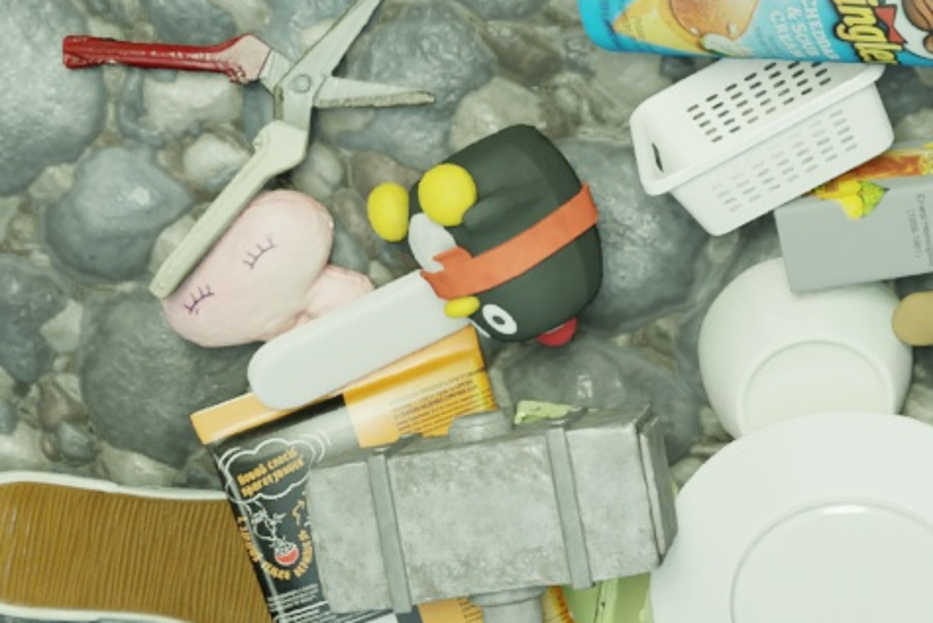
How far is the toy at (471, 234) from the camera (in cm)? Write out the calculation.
Edges: (430, 168), (574, 333)
True span parallel to the image plane ≈ 11.1 cm
Span in pixels = √((574 − 430)² + (333 − 168)²) = 219 px
Focal length ≈ 1800 px
Distance from the camera = focal length × true span / span in pixels = 1800 × 11.1 / 219 = 91.2 cm
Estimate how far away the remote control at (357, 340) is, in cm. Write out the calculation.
Edges: (252, 394), (440, 297)
True span parallel to the image plane ≈ 11.3 cm
Span in pixels = √((440 − 252)² + (394 − 297)²) = 212 px
Distance from the camera = focal length × true span / span in pixels = 1800 × 11.3 / 212 = 95.9 cm
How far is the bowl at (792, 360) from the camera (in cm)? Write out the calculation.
Edges: (698, 348), (911, 349)
True span parallel to the image plane ≈ 11.3 cm
Span in pixels = √((911 − 698)² + (349 − 348)²) = 213 px
Distance from the camera = focal length × true span / span in pixels = 1800 × 11.3 / 213 = 95.5 cm
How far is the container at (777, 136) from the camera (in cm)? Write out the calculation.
Edges: (646, 191), (883, 67)
True span parallel to the image plane ≈ 13.3 cm
Span in pixels = √((883 − 646)² + (191 − 67)²) = 267 px
Distance from the camera = focal length × true span / span in pixels = 1800 × 13.3 / 267 = 89.7 cm
